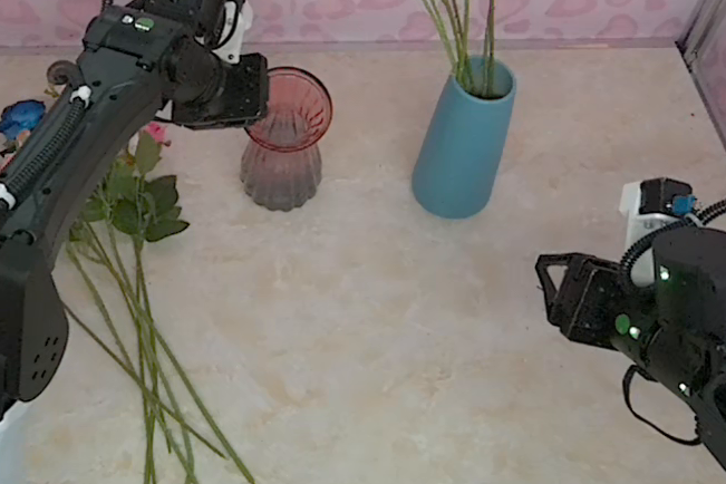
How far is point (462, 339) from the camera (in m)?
0.945
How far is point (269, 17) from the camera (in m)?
1.223
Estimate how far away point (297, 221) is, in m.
1.040
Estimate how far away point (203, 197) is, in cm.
107.2
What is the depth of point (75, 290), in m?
0.973
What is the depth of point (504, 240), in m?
1.037
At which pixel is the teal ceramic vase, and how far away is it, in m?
(455, 175), 1.034 m
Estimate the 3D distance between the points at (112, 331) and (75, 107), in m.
0.411
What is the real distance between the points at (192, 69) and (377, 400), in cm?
44.3
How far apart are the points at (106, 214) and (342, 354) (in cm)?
32.9
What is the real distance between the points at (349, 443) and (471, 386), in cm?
14.9
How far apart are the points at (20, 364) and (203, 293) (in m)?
0.448
